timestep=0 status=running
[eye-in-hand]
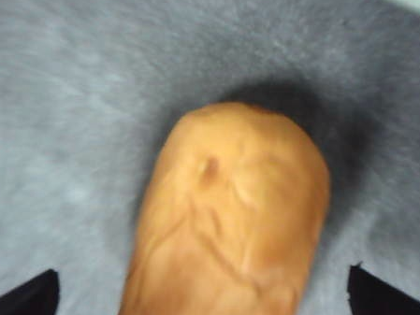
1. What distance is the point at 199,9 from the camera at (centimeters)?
13.3 centimeters
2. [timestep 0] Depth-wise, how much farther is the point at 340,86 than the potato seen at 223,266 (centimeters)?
3.4 centimeters
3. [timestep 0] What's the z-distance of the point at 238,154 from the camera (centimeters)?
10.1 centimeters
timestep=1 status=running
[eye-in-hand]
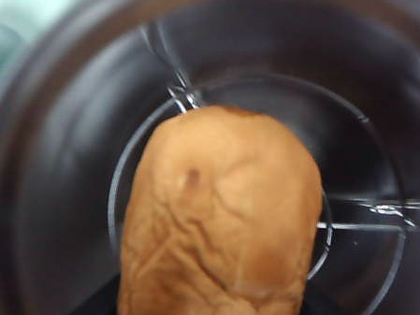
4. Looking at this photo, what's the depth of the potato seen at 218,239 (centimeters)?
8.0 centimeters
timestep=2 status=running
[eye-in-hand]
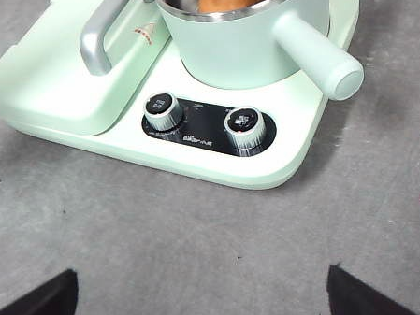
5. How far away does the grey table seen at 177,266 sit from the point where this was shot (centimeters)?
37.4 centimeters
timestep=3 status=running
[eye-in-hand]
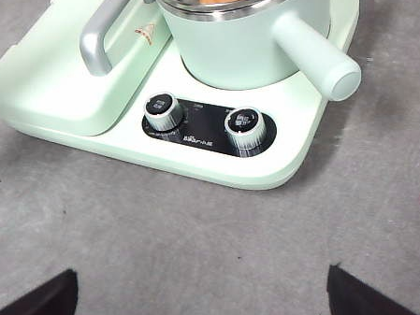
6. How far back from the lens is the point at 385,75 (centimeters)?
44.1 centimeters
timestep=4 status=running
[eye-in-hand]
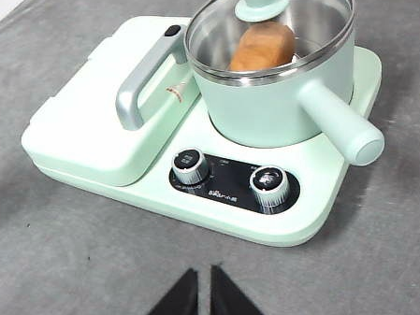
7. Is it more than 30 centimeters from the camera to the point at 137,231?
Yes
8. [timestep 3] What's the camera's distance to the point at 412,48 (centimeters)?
45.3 centimeters
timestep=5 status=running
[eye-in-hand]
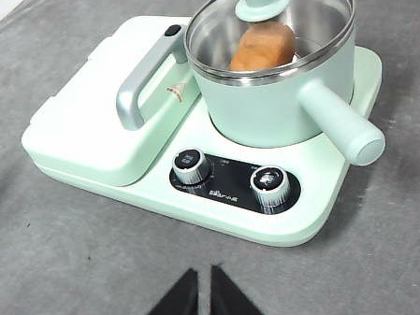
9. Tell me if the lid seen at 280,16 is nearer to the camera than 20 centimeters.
No
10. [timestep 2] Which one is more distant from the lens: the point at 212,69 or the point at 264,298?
The point at 212,69
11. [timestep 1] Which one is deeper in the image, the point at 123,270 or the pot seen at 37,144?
The pot seen at 37,144
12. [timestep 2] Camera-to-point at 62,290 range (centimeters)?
10.7 centimeters
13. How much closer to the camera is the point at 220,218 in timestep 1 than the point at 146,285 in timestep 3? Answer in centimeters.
29.0 centimeters
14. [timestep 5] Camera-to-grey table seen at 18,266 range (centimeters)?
46.6 centimeters
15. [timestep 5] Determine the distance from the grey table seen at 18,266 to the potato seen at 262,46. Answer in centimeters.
35.3 centimeters
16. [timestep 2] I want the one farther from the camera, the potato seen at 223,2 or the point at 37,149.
The point at 37,149
